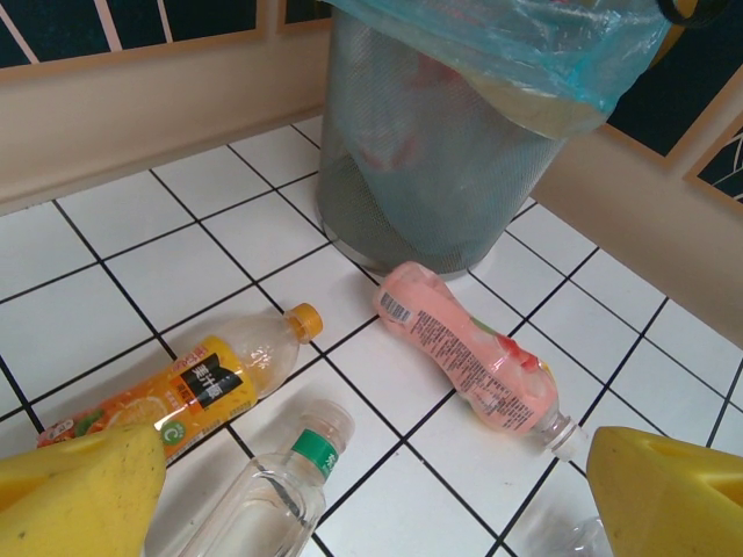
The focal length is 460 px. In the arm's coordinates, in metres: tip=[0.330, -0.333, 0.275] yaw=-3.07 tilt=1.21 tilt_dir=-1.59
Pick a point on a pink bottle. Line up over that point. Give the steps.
Pink bottle: at (476, 361)
Going straight down, the gripper lands: below the picture
Offset right in the picture ≈ 0.132 m
Offset up in the picture ≈ 0.163 m
Picture right, in the arm's axes = (cos(yaw), sin(yaw)) = (cos(-3.07), sin(-3.07)) = (-0.997, -0.072)
Picture up, in the arm's axes = (-sin(yaw), cos(yaw)) = (0.072, -0.997)
Move = offset right * picture right + offset up * picture up = 0.132 * (-0.997, -0.072) + 0.163 * (0.072, -0.997) = (-0.120, -0.172) m
Goal = tip + move = (0.330, -0.333) + (-0.120, -0.172) = (0.210, -0.505) m
Distance to move = sqrt((-0.120)^2 + (-0.172)^2) = 0.210 m
Already lined up (within 0.02 m)? 0.210 >= 0.02, so no
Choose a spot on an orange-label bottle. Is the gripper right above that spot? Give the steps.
Orange-label bottle: at (187, 396)
Going straight down, the gripper lands: below the picture
Offset right in the picture ≈ -0.077 m
Offset up in the picture ≈ 0.110 m
Picture right, in the arm's axes = (cos(yaw), sin(yaw)) = (cos(-3.07), sin(-3.07)) = (-0.997, -0.072)
Picture up, in the arm's axes = (-sin(yaw), cos(yaw)) = (0.072, -0.997)
Move = offset right * picture right + offset up * picture up = -0.077 * (-0.997, -0.072) + 0.110 * (0.072, -0.997) = (0.085, -0.104) m
Goal = tip + move = (0.330, -0.333) + (0.085, -0.104) = (0.415, -0.437) m
Distance to move = sqrt(0.085^2 + (-0.104)^2) = 0.134 m
Lined up (within 0.02 m)? 0.134 >= 0.02, so no
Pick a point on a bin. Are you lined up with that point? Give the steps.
Bin: at (441, 174)
Going straight down, the gripper lands: below the picture
Offset right in the picture ≈ 0.082 m
Offset up in the picture ≈ 0.271 m
Picture right, in the arm's axes = (cos(yaw), sin(yaw)) = (cos(-3.07), sin(-3.07)) = (-0.997, -0.072)
Picture up, in the arm's axes = (-sin(yaw), cos(yaw)) = (0.072, -0.997)
Move = offset right * picture right + offset up * picture up = 0.082 * (-0.997, -0.072) + 0.271 * (0.072, -0.997) = (-0.062, -0.276) m
Goal = tip + move = (0.330, -0.333) + (-0.062, -0.276) = (0.268, -0.609) m
Distance to move = sqrt((-0.062)^2 + (-0.276)^2) = 0.283 m
Lined up (within 0.02 m)? 0.283 >= 0.02, so no
